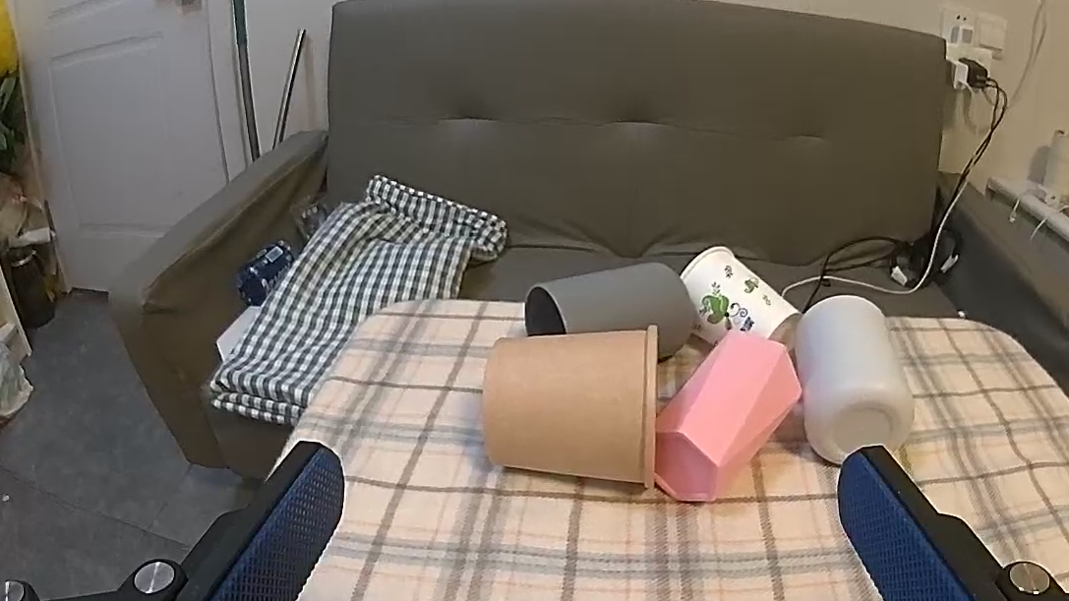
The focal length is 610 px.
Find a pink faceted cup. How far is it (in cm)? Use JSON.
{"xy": [725, 421], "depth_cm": 30.8}
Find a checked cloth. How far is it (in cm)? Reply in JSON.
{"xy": [356, 283], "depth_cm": 81.9}
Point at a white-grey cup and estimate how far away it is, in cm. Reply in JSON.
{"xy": [853, 382], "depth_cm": 32.1}
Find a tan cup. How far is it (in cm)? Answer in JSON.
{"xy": [572, 416], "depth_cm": 29.4}
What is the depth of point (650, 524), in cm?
30.3
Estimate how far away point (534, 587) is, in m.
0.264
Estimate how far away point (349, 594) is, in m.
0.248
